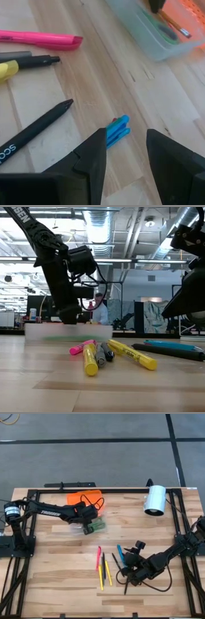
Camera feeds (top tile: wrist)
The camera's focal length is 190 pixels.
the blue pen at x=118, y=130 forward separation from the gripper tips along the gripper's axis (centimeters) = 5.9
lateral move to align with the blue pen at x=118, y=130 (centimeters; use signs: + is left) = 0.3
